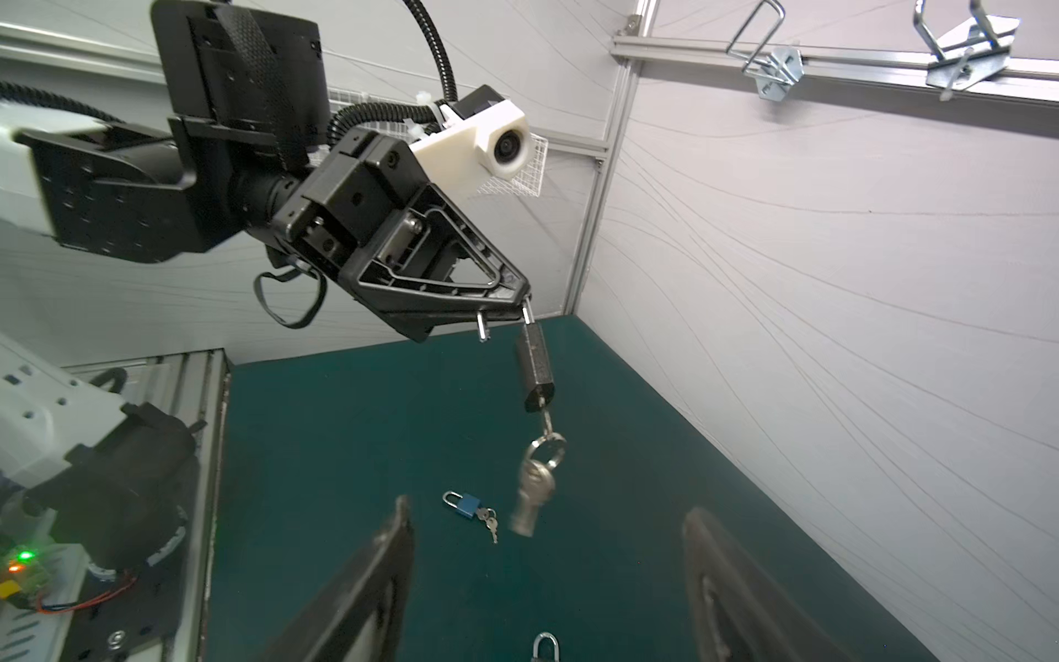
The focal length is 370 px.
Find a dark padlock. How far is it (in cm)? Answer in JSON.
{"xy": [531, 350], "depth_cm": 16.1}
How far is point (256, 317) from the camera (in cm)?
63.1
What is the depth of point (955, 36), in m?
0.38
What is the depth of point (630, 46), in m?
0.71
